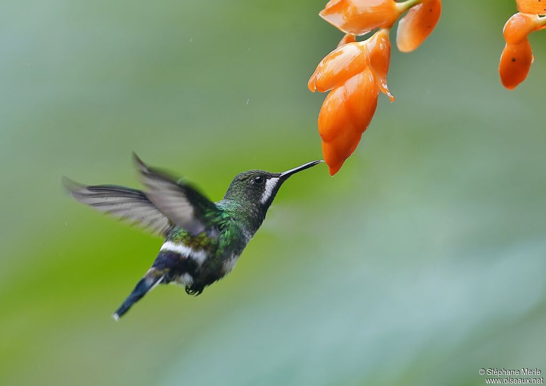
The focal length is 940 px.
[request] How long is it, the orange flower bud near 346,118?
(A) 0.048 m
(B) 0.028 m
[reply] B
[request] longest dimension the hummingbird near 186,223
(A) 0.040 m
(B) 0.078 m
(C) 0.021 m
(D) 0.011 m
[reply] B
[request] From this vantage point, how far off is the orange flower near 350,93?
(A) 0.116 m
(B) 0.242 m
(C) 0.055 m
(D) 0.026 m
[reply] B
